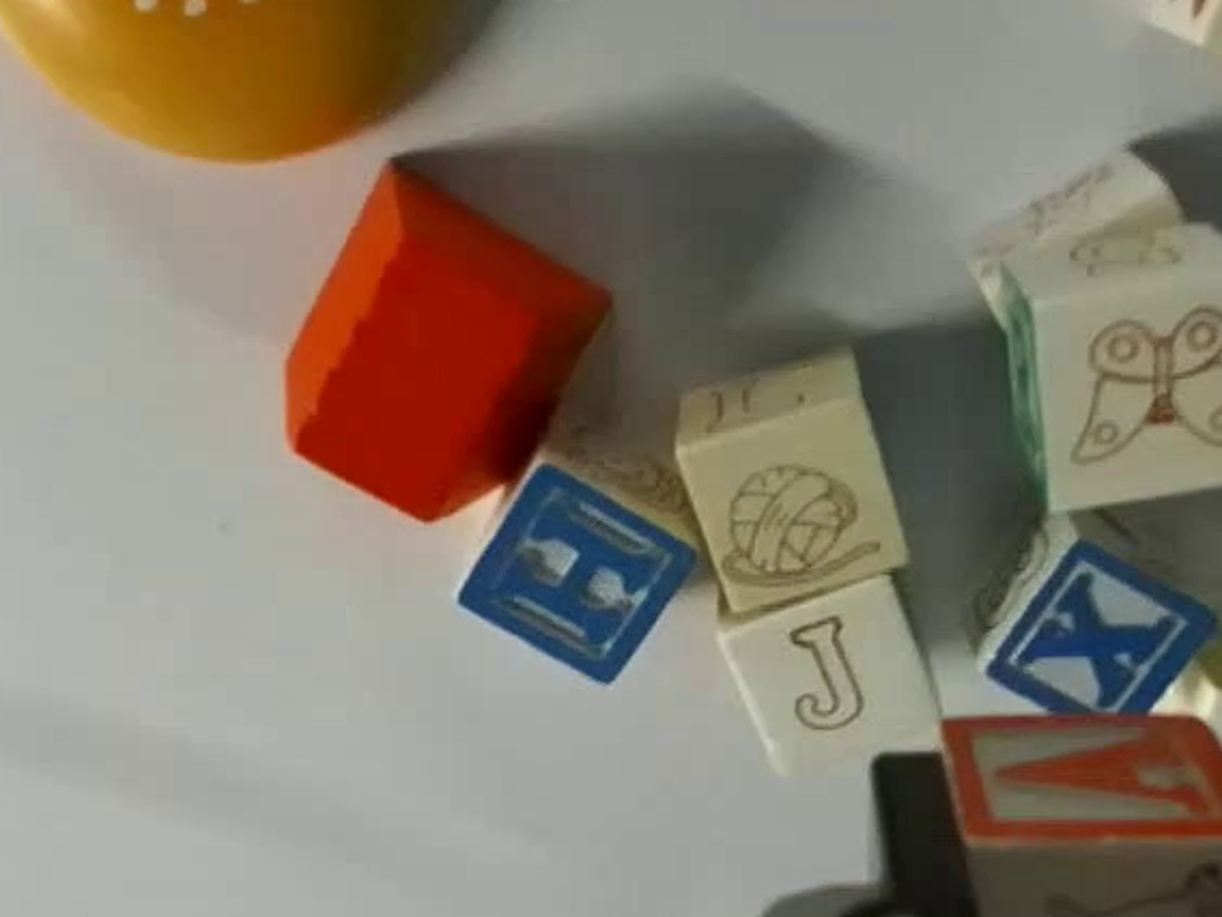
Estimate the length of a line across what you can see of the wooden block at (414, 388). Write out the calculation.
Actual span ≈ 4.6 cm
Edge pixels: (362, 487), (501, 229)
Span in pixels = √((501 - 362)² + (487 - 229)²) = 293 px
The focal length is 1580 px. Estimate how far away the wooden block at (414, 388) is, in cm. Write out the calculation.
Distance = focal length · actual span / span in pixels = 1580 · 4.6 / 293 = 24.8 cm
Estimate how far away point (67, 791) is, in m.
0.303
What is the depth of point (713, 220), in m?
0.258
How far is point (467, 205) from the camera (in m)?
0.255
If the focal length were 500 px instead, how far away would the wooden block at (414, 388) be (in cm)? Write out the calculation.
Distance = focal length · actual span / span in pixels = 500 · 4.6 / 293 = 7.8 cm
